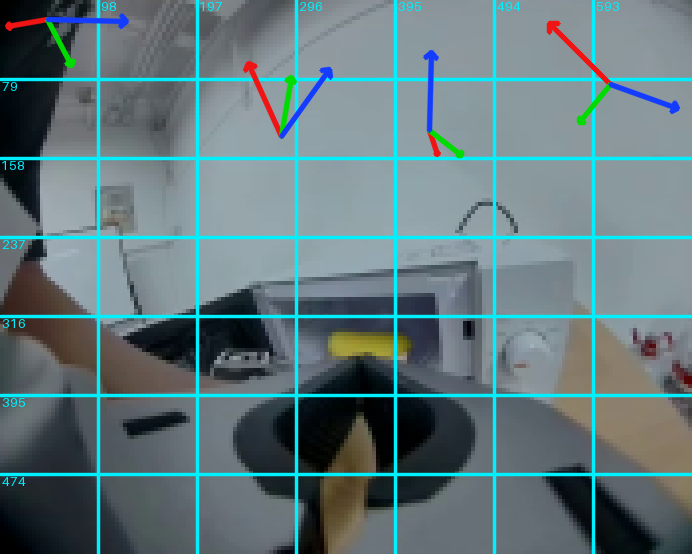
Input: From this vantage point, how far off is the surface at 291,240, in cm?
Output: Approximately 92.8 centimeters
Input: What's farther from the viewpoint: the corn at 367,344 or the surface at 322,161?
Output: The surface at 322,161
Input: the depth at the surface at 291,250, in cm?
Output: Approximately 94.5 centimeters
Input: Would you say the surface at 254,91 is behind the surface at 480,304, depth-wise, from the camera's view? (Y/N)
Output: Y
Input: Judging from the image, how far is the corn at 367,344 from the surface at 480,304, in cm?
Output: Approximately 21.2 centimeters
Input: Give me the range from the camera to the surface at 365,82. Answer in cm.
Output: Approximately 54.3 centimeters
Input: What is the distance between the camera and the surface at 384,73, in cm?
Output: Approximately 50.0 centimeters
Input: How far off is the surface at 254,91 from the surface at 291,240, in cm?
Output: Approximately 93.6 centimeters
